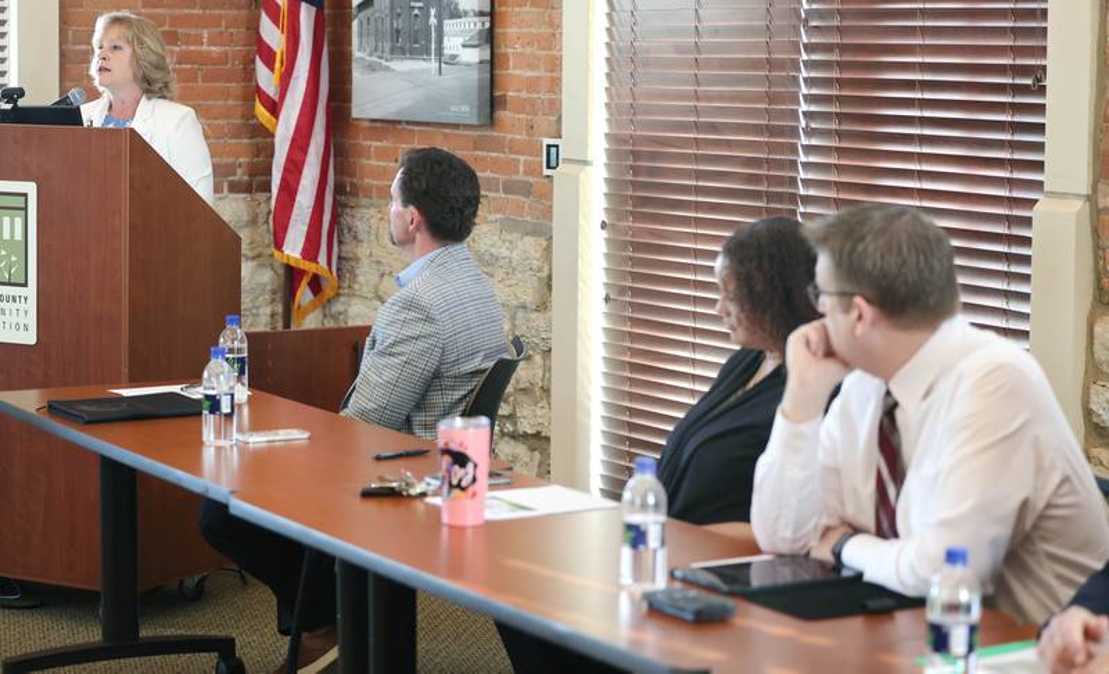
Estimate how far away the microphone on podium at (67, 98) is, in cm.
490.2
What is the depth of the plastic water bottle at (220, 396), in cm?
365.8
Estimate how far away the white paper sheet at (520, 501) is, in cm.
306.8
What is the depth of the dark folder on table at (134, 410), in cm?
391.7
